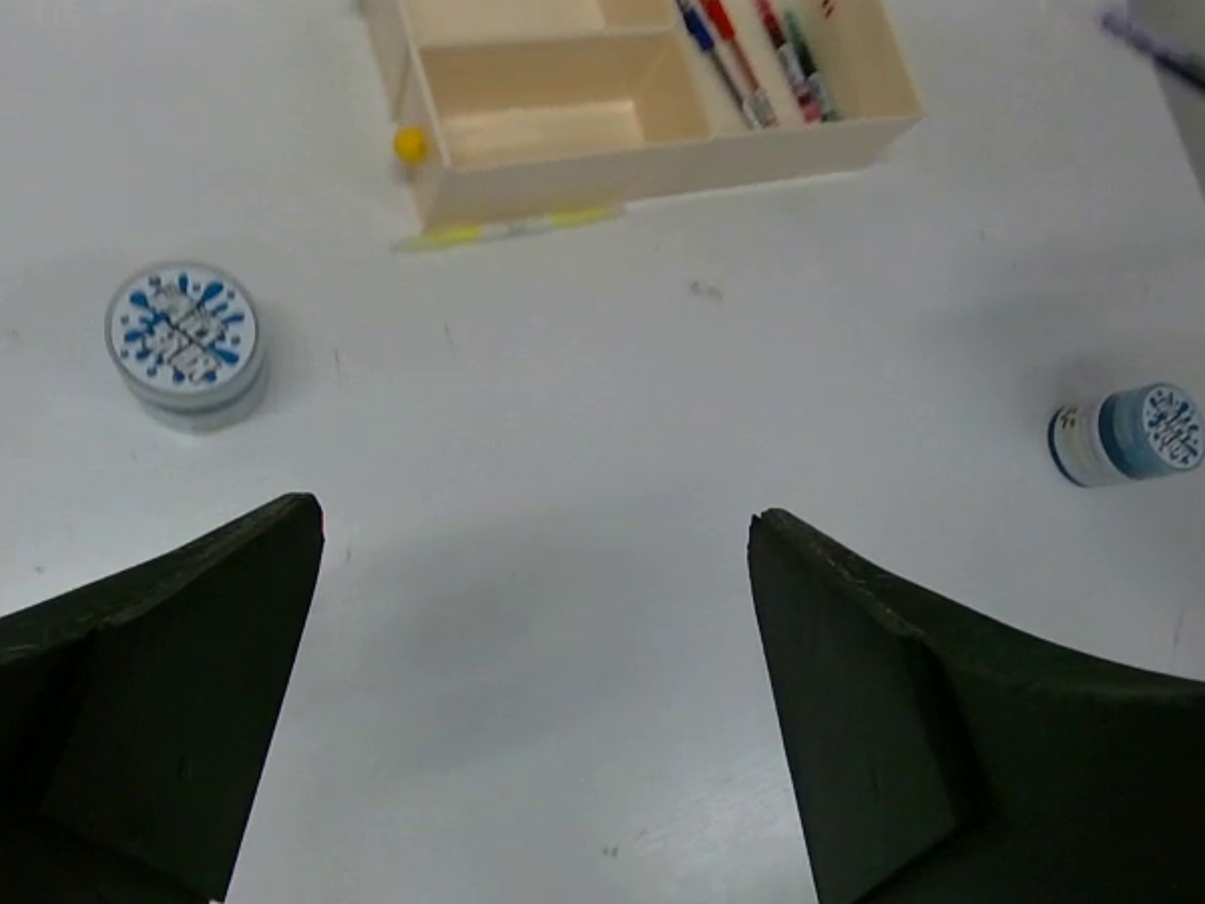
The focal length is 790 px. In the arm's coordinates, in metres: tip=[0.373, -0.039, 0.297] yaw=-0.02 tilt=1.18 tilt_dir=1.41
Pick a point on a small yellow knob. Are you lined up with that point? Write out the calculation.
Small yellow knob: at (408, 141)
Going straight down, the gripper lands at: (374, 599)
Error right in the picture ~ -0.005 m, after correcting for the viewing angle (in raw pixels, the point is right of the landing spot)
Error up in the picture ~ 0.239 m
Picture right, in the arm's axes = (cos(yaw), sin(yaw)) = (cos(-0.02), sin(-0.02)) = (1.000, -0.020)
Picture up, in the arm's axes = (-sin(yaw), cos(yaw)) = (0.020, 1.000)
Move = error right * picture right + error up * picture up = -0.005 * (1.000, -0.020) + 0.239 * (0.020, 1.000) = (0.000, 0.239) m
Goal = tip + move = (0.373, -0.039) + (0.000, 0.239) = (0.373, 0.200) m
Distance to move = sqrt(0.000**2 + 0.239**2) = 0.239 m
Lined up (within 0.02 m)? 0.239 >= 0.02, so no
